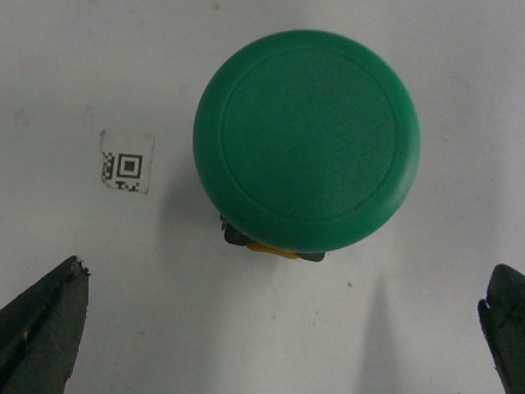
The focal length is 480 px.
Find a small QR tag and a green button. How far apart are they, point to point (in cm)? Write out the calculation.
Small QR tag: at (127, 152), depth ≈ 15.8 cm
Green button: at (307, 143), depth ≈ 8.5 cm
Gap across the image ≈ 5.0 cm
Depth gap = 15.8 - 8.5 = 7.3 cm
Distance = sqrt(gap across the image^2 + depth gap^2) = sqrt(5.0^2 + 7.3^2) = 8.8 cm
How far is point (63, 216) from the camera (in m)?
0.155
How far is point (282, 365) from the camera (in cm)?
14.6
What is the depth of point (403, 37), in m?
0.164
